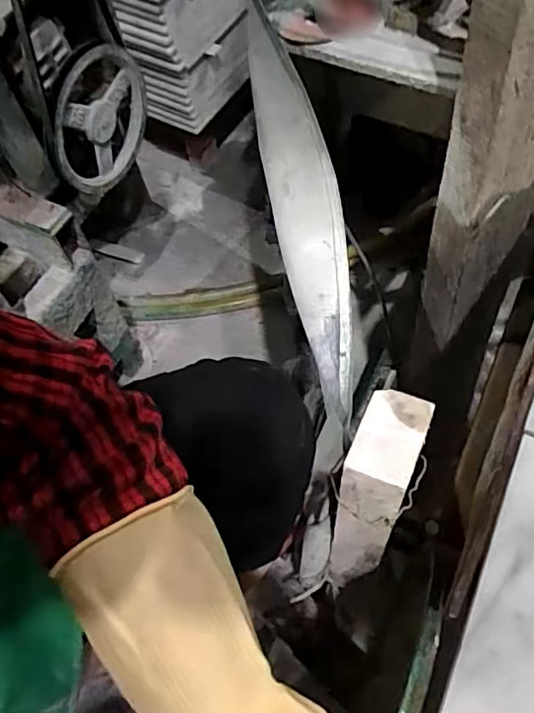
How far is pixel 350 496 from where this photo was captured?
1.513ft

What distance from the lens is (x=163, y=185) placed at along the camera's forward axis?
1.410 meters

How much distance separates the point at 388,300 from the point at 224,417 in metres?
0.979

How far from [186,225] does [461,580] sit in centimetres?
115.5

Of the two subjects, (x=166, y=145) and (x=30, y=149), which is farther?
(x=166, y=145)

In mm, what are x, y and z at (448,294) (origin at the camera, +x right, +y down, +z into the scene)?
(235, -80, 747)

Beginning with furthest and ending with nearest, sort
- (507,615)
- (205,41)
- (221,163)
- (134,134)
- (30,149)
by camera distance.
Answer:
(221,163)
(205,41)
(134,134)
(30,149)
(507,615)

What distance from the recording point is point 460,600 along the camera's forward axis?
35.8cm

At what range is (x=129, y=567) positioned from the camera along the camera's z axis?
0.303m

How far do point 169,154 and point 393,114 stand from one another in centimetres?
77.1

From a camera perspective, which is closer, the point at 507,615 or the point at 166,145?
the point at 507,615

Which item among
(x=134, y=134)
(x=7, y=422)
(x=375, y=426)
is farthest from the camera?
(x=134, y=134)

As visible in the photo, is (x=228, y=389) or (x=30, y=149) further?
(x=30, y=149)

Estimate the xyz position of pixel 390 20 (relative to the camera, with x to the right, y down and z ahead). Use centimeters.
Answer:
(14.8, -40.2, 69.3)

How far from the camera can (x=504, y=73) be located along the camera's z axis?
1.767 feet

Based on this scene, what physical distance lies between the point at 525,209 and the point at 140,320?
2.737 feet

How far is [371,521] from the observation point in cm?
47.8

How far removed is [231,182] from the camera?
140.1 cm

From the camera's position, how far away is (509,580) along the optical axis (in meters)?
0.360

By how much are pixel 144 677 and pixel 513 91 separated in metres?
0.576

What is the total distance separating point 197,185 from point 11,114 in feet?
2.363

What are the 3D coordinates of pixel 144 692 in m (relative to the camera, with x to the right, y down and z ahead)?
(-0.061, 0.169, 0.290)

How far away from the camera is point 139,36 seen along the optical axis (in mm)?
1075
